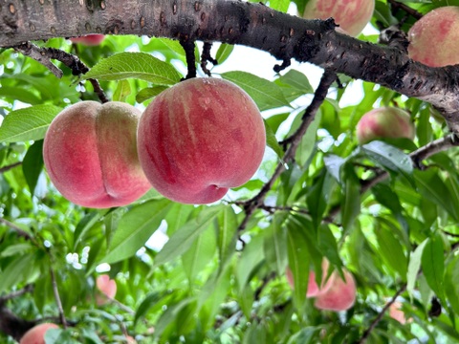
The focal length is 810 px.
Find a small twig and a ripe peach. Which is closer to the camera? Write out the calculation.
Small twig: pixel (292, 148), depth ≈ 67.4 cm
Ripe peach: pixel (200, 139), depth ≈ 46.5 cm
Compare the depths: 46.5 < 67.4
Closer to the camera: ripe peach
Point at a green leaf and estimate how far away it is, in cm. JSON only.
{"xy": [134, 69], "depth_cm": 50.8}
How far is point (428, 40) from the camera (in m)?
0.591
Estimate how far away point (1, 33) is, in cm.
39.8
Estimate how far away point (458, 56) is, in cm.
59.1
